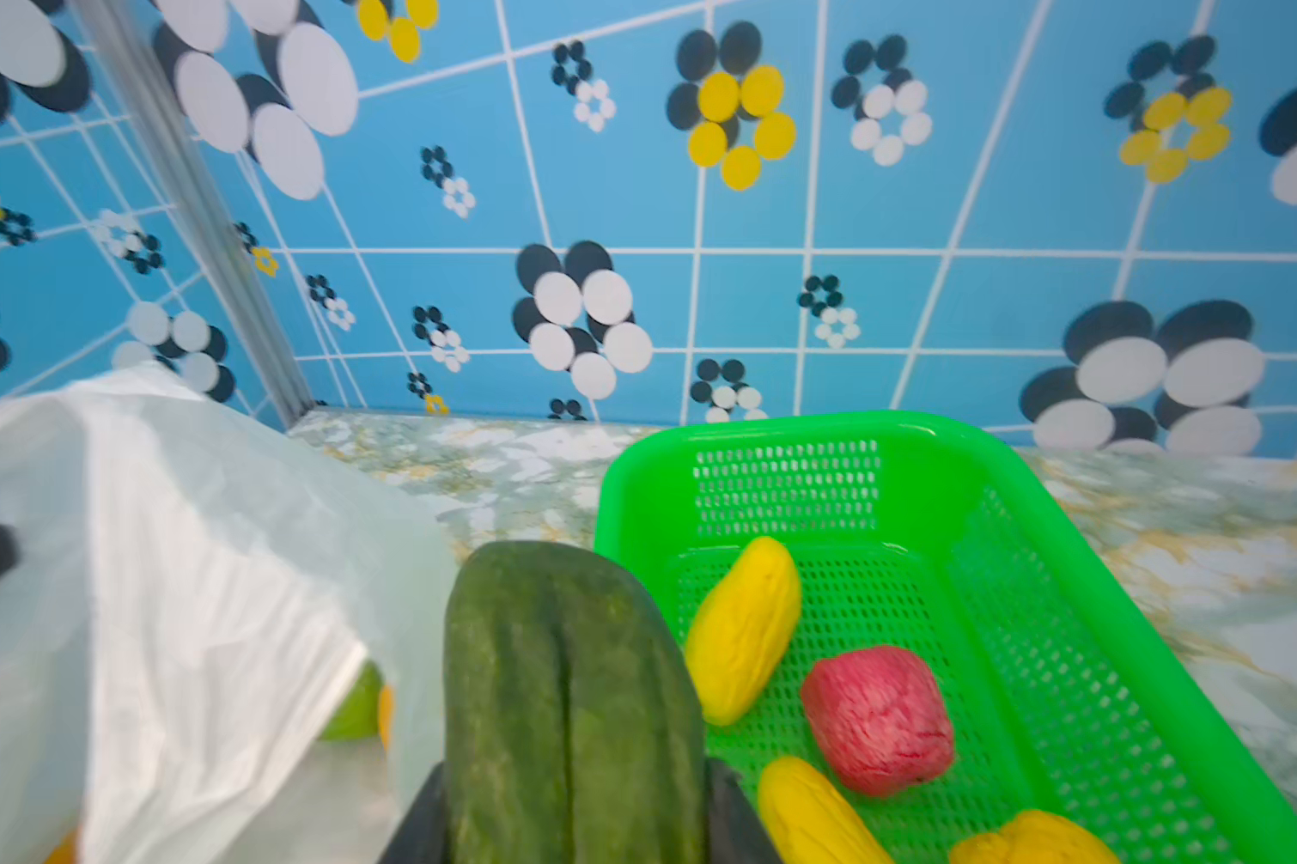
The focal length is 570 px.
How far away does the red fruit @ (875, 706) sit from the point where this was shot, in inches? 11.5 inches
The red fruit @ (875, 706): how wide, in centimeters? 6.5 centimeters
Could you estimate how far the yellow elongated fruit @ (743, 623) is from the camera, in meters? 0.352 meters
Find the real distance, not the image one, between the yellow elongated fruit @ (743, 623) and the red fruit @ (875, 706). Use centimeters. 8.0 centimeters
